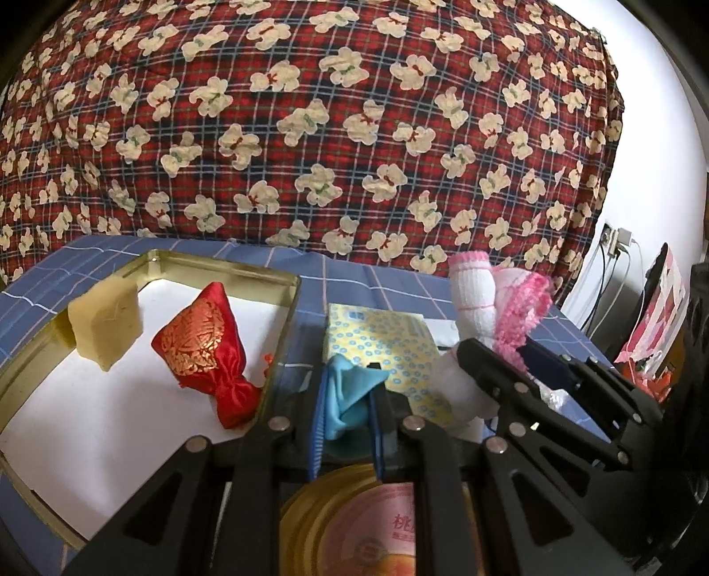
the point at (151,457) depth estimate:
5 in.
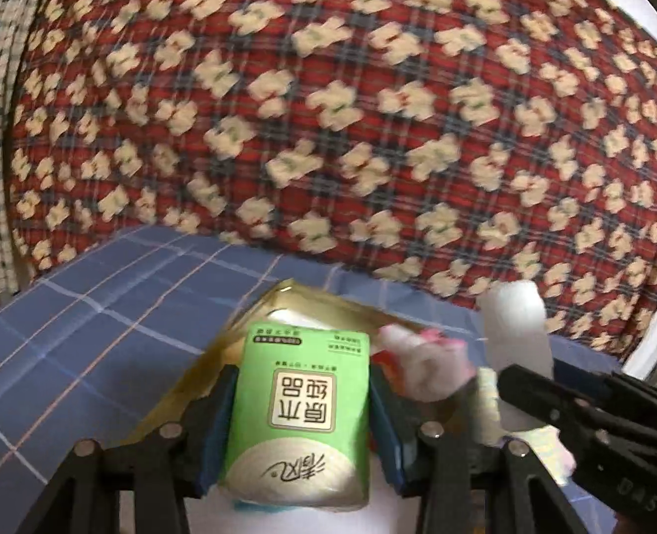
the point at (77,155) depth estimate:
18 in.
